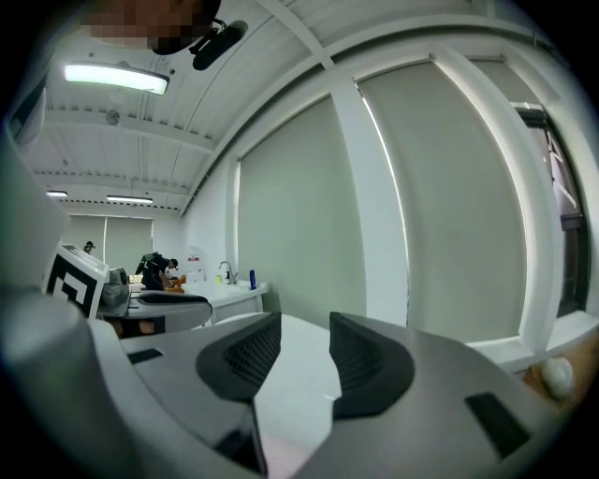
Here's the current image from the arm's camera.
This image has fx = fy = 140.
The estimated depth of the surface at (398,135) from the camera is 693 millimetres.
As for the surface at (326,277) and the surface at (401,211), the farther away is the surface at (326,277).
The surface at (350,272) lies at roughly 895 millimetres from the camera.
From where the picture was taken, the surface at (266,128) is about 1422 millimetres away.
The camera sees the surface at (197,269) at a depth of 2196 millimetres.
